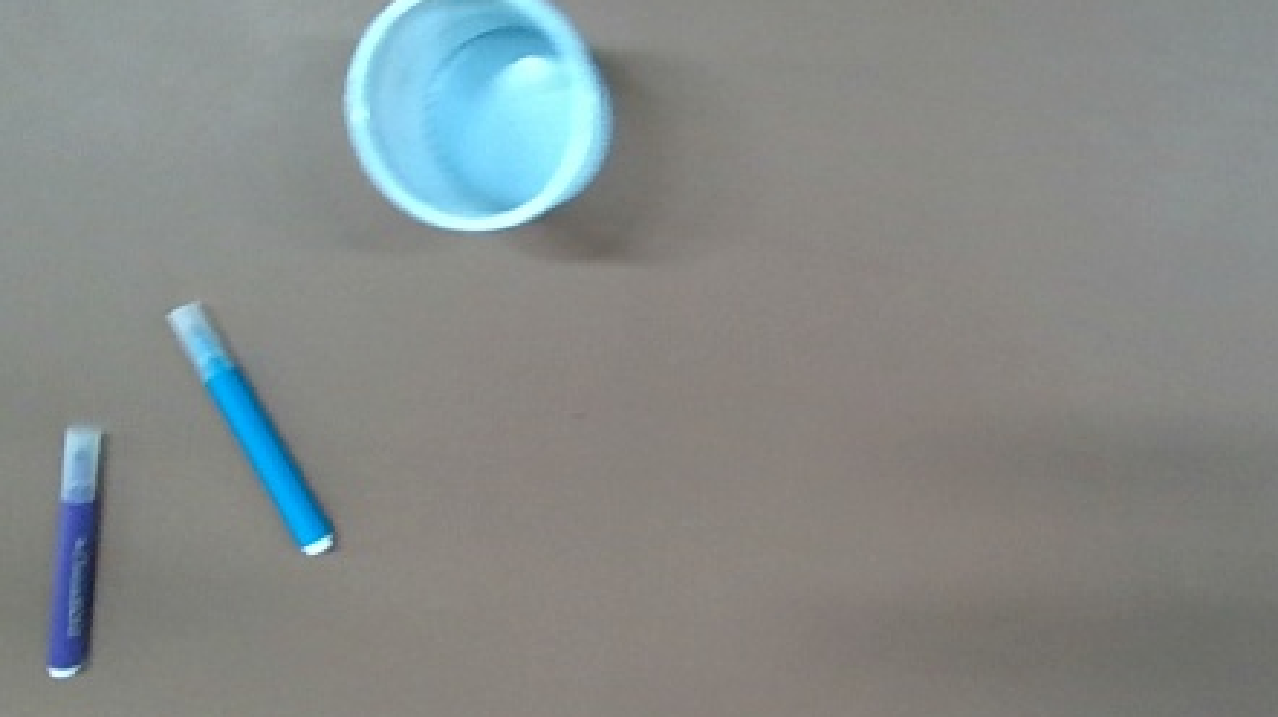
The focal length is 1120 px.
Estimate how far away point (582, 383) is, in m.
0.532
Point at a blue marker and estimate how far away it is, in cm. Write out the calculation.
Pixel: (221, 377)
Edge pixels: (181, 306), (323, 551)
Apparent span = sqrt((323 - 181)**2 + (551 - 306)**2) = 283 px
True span ~ 13.3 cm
Depth = focal length * true span / apparent span = 1120 * 13.3 / 283 = 52.6 cm
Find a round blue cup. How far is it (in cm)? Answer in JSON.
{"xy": [478, 102], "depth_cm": 49.6}
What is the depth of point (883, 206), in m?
0.509
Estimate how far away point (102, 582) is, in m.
0.561
